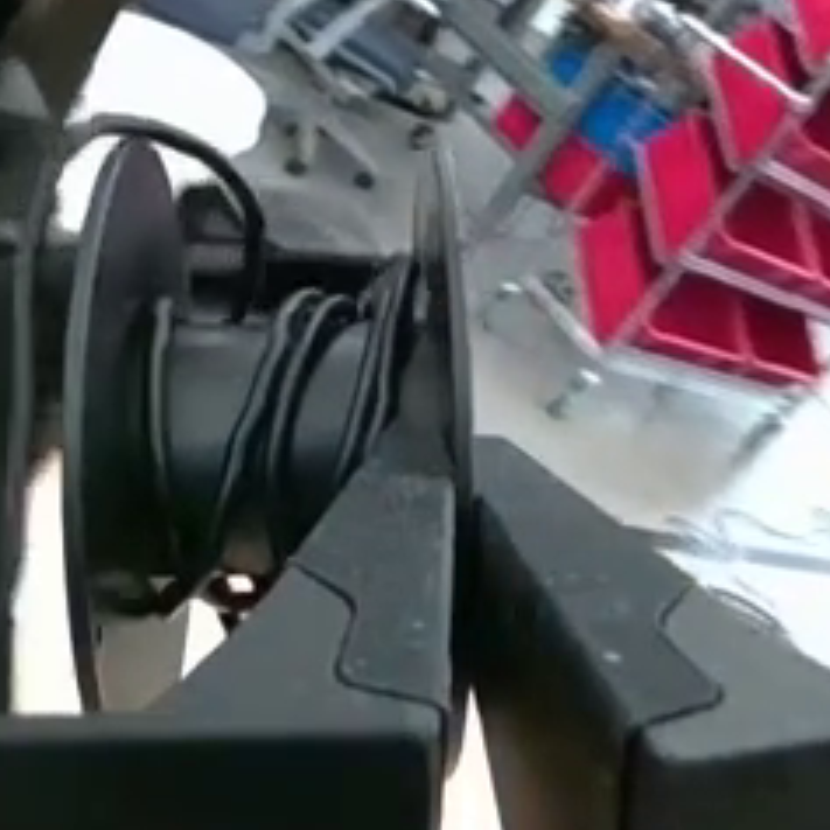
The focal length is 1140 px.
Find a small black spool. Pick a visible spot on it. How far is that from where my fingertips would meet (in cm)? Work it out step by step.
Where the fingertips would meet: at (458, 476), depth ≈ 10.9 cm
Small black spool: at (229, 411), depth ≈ 12.5 cm
Ahead = object depth − fingertip depth = 12.5 − 10.9 = 1.6 cm
Right of the fingertips ≈ -2.4 cm
Down from the fingertips ≈ -0.4 cm
Total distance = √(ahead² + right² + down²) = √(1.6² + (-2.4)² + (-0.4)²) = 2.9 cm
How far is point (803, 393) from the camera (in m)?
3.74
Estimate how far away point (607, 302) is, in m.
3.33
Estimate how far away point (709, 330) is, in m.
3.45
